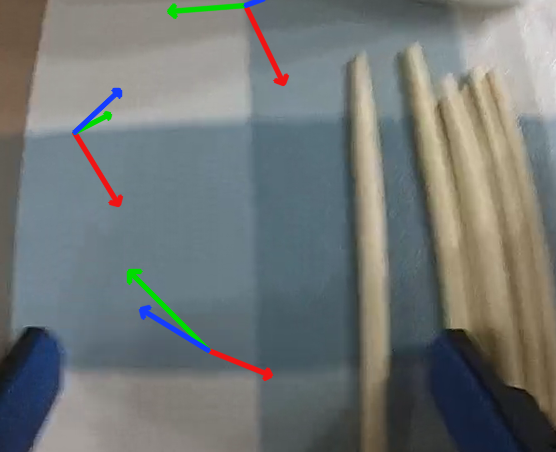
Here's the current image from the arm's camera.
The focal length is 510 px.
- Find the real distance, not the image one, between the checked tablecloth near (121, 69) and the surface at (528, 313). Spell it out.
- Thirteen centimetres
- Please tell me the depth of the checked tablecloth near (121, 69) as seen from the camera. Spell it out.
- Fourteen centimetres
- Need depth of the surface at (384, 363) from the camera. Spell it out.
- Twelve centimetres
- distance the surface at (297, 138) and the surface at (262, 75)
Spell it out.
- Two centimetres
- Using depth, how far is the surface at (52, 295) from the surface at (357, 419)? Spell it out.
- Eight centimetres
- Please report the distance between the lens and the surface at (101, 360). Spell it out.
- Twelve centimetres
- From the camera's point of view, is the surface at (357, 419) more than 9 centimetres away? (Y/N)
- Y
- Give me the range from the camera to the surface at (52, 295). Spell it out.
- Twelve centimetres
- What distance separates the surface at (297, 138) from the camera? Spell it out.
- Thirteen centimetres
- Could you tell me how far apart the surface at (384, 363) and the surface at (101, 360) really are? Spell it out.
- Seven centimetres
